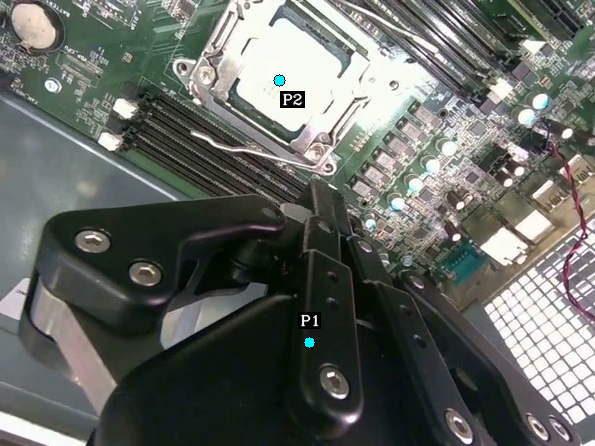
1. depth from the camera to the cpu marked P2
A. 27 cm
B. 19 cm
B.
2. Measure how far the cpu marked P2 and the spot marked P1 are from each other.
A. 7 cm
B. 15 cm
B.
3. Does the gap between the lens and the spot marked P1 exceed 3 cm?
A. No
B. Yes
B.
